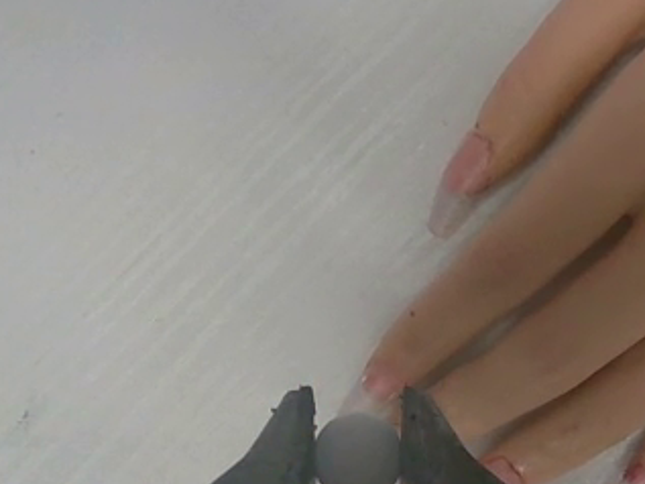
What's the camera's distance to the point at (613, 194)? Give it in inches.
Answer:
The point at (613, 194) sits about 5.8 in away.
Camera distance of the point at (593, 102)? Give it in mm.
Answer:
That's 166 mm.
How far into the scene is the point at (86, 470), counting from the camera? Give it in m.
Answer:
The depth is 0.206 m.
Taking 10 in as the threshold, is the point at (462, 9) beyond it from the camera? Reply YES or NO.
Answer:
NO
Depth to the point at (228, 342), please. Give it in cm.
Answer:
Roughly 19.7 cm.
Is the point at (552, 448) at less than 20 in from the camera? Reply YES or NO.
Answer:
YES
